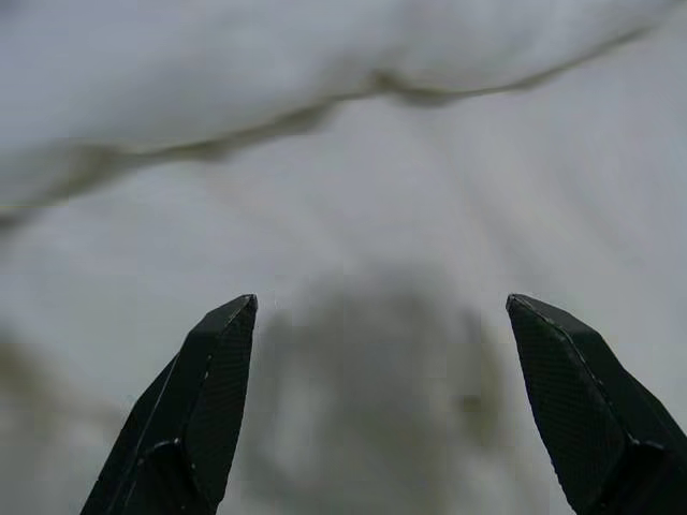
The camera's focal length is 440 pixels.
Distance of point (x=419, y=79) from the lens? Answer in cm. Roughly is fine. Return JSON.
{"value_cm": 17}
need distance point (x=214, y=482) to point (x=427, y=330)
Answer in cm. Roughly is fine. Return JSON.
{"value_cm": 9}
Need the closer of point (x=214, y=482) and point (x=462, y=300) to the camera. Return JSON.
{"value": "point (x=214, y=482)"}
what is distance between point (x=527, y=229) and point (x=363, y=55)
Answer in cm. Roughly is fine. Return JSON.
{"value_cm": 9}
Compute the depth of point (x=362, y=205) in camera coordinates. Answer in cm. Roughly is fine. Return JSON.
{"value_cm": 17}
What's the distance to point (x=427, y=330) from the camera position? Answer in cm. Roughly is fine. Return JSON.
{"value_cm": 15}
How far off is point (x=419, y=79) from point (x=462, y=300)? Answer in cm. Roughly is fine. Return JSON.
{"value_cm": 9}
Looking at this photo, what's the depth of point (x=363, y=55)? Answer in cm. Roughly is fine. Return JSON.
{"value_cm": 15}
